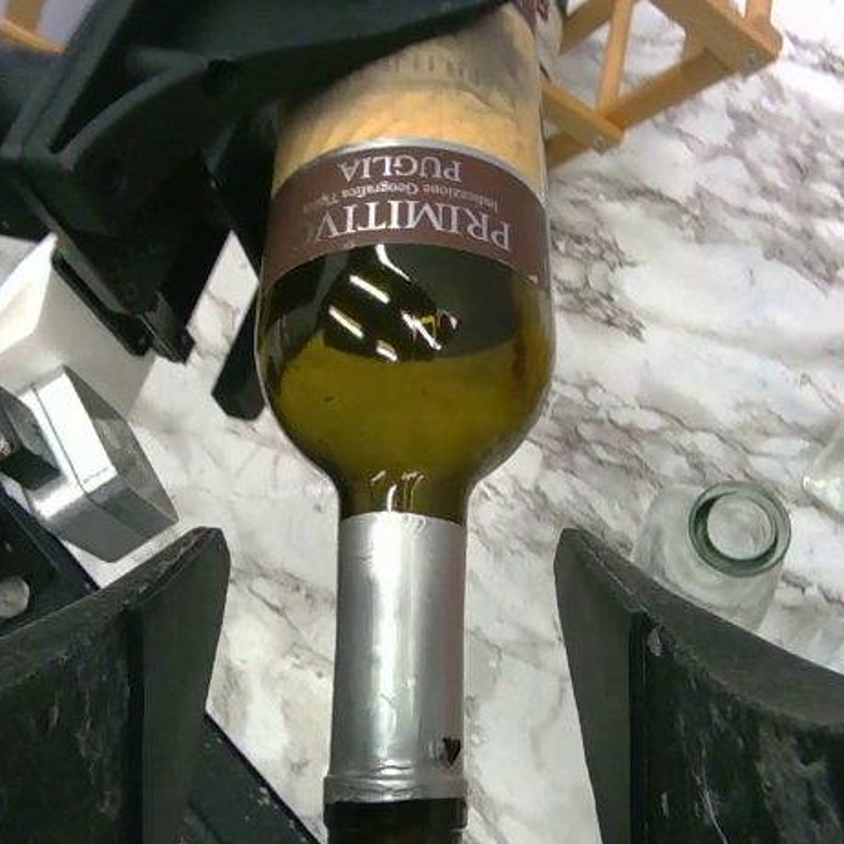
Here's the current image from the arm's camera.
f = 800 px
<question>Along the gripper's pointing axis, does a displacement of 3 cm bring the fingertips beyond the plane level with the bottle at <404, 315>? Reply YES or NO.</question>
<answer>NO</answer>
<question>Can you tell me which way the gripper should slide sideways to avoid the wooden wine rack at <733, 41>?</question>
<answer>left</answer>
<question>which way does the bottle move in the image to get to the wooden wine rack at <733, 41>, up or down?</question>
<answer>up</answer>
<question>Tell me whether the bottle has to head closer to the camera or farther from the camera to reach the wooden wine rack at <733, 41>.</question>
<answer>farther</answer>
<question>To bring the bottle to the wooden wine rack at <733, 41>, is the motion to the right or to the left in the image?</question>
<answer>right</answer>
